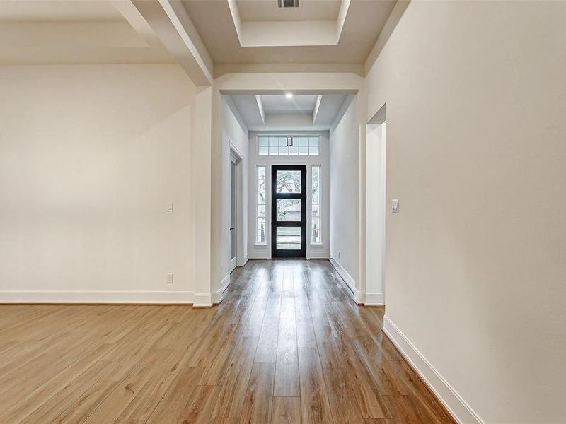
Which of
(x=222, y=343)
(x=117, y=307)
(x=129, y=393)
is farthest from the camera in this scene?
(x=117, y=307)

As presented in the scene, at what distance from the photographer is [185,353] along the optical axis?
8.24ft

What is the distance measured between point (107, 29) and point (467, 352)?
14.4 feet

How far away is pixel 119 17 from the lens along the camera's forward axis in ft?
11.1

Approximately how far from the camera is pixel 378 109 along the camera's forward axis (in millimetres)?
3194

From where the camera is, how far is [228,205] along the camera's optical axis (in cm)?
487

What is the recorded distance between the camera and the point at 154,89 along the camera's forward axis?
3.86 metres

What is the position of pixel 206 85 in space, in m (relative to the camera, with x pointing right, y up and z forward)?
(-0.90, 1.48, 3.71)

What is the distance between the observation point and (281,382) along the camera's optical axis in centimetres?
207

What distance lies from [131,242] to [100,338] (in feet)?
4.29

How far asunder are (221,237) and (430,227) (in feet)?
8.46

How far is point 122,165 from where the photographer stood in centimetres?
388

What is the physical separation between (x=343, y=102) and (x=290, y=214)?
2.98 metres

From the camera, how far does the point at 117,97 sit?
3.87m

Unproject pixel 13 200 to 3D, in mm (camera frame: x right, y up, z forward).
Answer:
(-3297, 142, 3924)

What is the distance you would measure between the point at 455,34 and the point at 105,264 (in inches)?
163

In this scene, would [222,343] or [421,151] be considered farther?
[222,343]

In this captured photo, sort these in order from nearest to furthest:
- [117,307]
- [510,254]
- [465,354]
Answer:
[510,254] < [465,354] < [117,307]

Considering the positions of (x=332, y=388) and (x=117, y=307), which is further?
(x=117, y=307)

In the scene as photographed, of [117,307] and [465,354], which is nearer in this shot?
[465,354]

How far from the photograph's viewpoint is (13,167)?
392 centimetres

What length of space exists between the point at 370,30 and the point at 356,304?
2977 mm

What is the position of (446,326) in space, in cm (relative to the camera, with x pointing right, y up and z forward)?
(95, -67, 180)
